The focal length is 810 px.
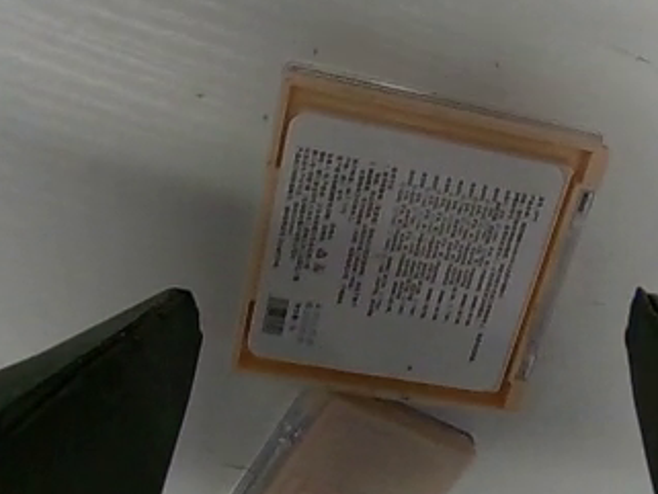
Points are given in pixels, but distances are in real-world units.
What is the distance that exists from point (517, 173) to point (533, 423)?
0.243 feet

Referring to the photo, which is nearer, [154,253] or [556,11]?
[556,11]

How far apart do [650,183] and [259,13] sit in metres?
0.094

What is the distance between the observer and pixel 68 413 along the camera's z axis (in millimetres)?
105

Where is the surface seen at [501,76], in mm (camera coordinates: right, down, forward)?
(36, -36, 165)

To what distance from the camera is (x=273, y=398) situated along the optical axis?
20.3cm

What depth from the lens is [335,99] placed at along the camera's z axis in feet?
0.533

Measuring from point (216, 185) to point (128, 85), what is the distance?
27 millimetres

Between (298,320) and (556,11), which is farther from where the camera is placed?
(298,320)

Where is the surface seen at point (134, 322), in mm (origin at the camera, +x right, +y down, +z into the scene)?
(-30, 12, 130)

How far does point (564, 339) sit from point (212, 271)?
0.282 feet

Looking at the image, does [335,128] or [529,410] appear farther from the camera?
[529,410]

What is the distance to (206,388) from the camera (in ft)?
0.661

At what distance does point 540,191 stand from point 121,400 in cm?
9.4

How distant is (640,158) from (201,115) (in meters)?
0.096

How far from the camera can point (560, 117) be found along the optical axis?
0.169 metres

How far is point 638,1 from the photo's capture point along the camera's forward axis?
0.157 metres

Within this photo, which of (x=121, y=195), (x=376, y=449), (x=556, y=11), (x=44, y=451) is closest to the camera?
(x=44, y=451)

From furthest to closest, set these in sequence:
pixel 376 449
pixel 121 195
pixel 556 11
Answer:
pixel 376 449 → pixel 121 195 → pixel 556 11

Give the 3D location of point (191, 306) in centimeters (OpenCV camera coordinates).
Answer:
(-2.4, 1.1, 15.2)

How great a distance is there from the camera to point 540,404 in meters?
0.202

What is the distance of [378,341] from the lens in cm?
18.5

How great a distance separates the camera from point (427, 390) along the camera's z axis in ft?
0.625
